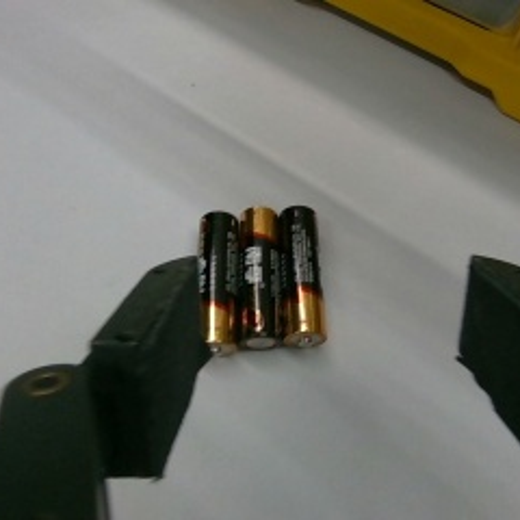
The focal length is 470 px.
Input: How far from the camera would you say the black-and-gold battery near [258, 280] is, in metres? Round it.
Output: 0.16 m
